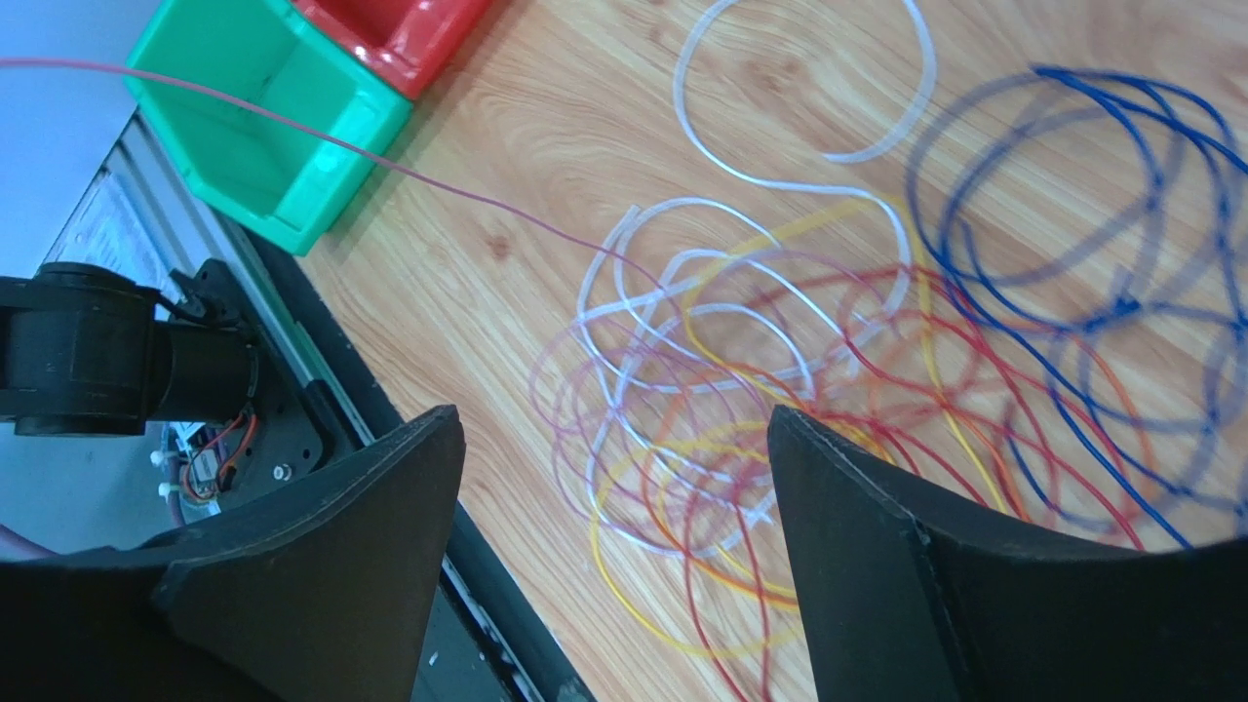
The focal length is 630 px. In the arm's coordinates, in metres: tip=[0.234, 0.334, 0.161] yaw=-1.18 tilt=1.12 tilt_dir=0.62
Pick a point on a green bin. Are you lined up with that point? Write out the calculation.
Green bin: pixel (227, 167)
Spot straight below the gripper: (758, 444)
Error right in the picture ~ -0.319 m
Error up in the picture ~ 0.179 m
Picture right, in the arm's axes = (cos(yaw), sin(yaw)) = (cos(-1.18), sin(-1.18)) = (0.381, -0.925)
Picture up, in the arm's axes = (-sin(yaw), cos(yaw)) = (0.925, 0.381)
Move = error right * picture right + error up * picture up = -0.319 * (0.381, -0.925) + 0.179 * (0.925, 0.381) = (0.044, 0.363) m
New position = tip + move = (0.234, 0.334) + (0.044, 0.363) = (0.278, 0.697) m
Distance to move = sqrt(0.044**2 + 0.363**2) = 0.366 m
Lined up (within 0.02 m)? 0.366 >= 0.02, so no
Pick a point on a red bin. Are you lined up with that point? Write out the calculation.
Red bin: pixel (401, 35)
Spot straight below the gripper: (758, 444)
Error right in the picture ~ -0.180 m
Error up in the picture ~ 0.230 m
Picture right, in the arm's axes = (cos(yaw), sin(yaw)) = (cos(-1.18), sin(-1.18)) = (0.381, -0.925)
Picture up, in the arm's axes = (-sin(yaw), cos(yaw)) = (0.925, 0.381)
Move = error right * picture right + error up * picture up = -0.180 * (0.381, -0.925) + 0.230 * (0.925, 0.381) = (0.144, 0.254) m
New position = tip + move = (0.234, 0.334) + (0.144, 0.254) = (0.378, 0.588) m
Distance to move = sqrt(0.144**2 + 0.254**2) = 0.292 m
Lined up (within 0.02 m)? 0.292 >= 0.02, so no
